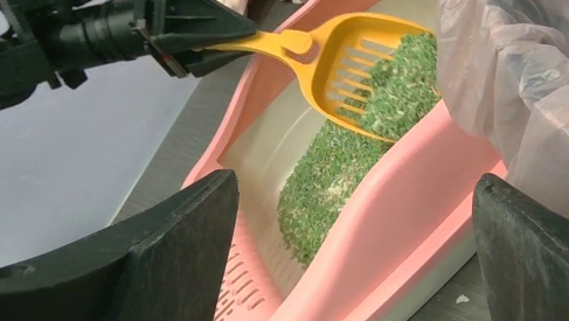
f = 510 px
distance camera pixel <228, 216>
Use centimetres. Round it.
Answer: Around 15 cm.
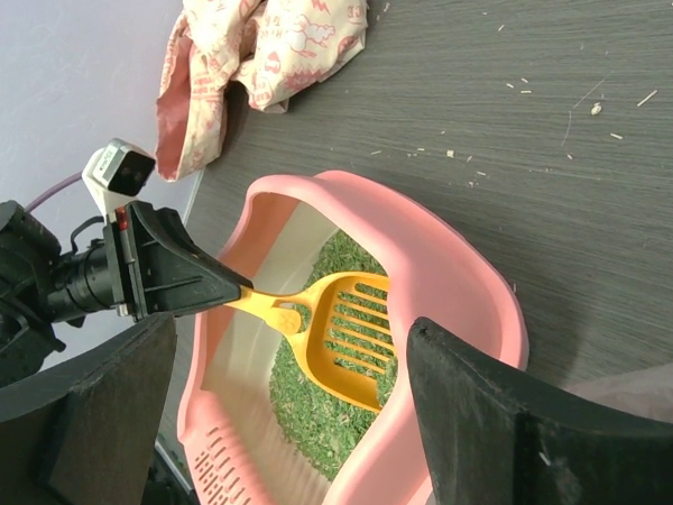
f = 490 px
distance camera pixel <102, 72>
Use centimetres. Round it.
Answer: Around 73 cm.
